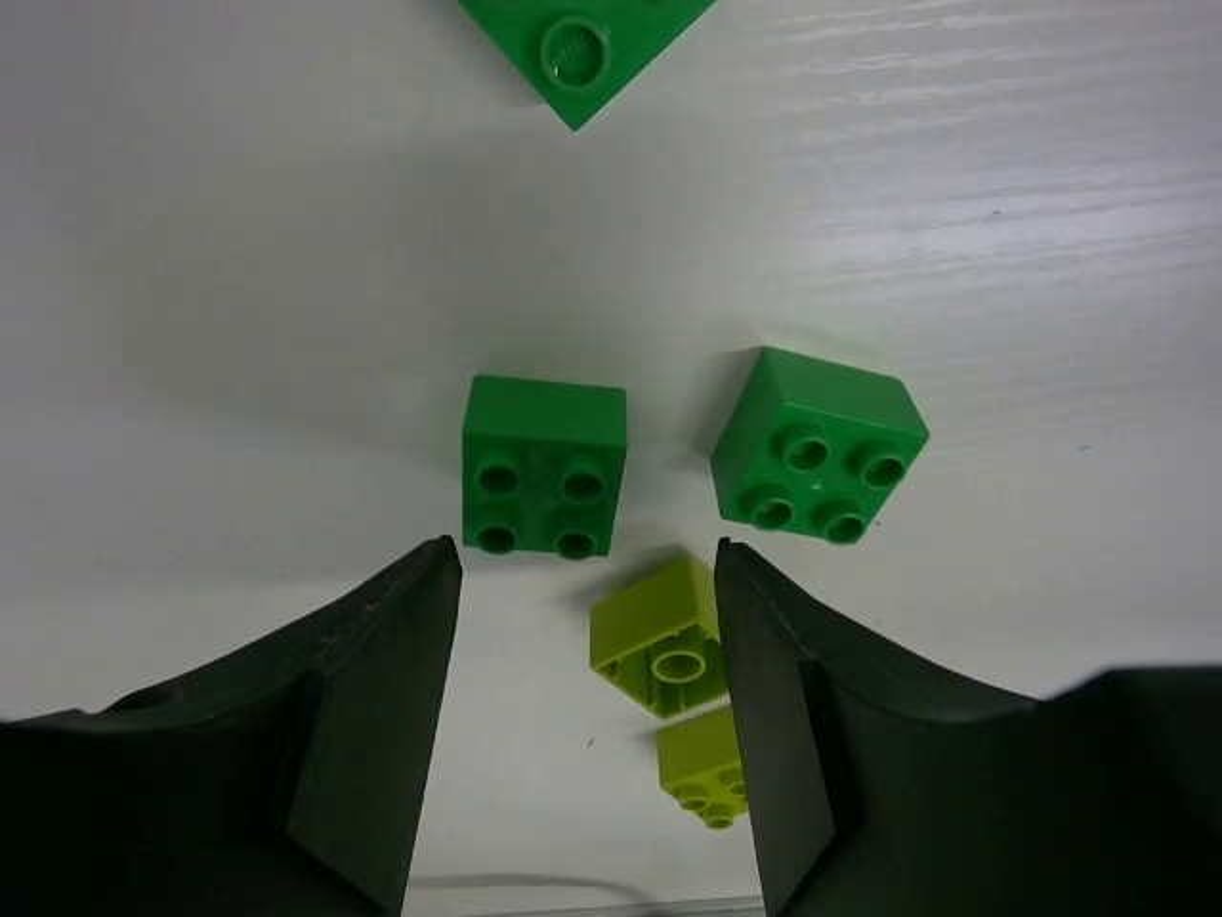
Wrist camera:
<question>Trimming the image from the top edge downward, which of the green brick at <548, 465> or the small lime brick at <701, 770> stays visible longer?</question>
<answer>the small lime brick</answer>
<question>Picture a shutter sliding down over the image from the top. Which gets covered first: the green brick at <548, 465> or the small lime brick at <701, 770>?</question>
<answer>the green brick</answer>
